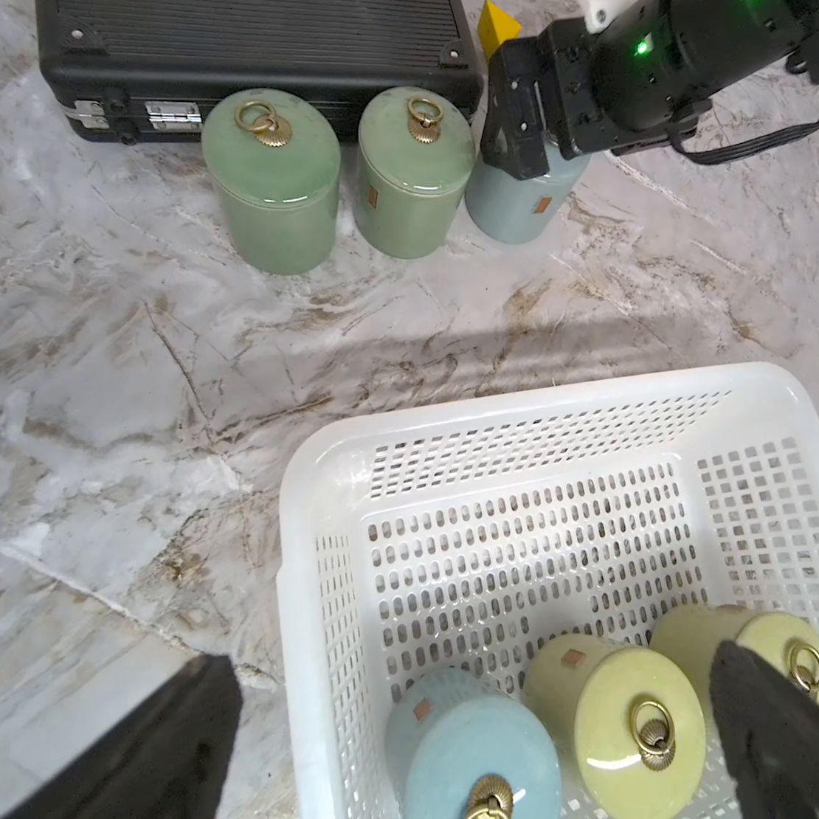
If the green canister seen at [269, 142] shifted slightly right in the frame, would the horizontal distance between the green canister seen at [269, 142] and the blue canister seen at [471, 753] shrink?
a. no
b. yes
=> b
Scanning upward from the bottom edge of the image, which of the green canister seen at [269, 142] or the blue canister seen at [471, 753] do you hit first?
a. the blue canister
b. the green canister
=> a
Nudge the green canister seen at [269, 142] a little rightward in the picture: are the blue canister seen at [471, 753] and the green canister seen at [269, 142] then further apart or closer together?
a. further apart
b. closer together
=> b
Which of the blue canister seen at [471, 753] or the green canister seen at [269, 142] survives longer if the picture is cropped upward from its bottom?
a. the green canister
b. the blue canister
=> a
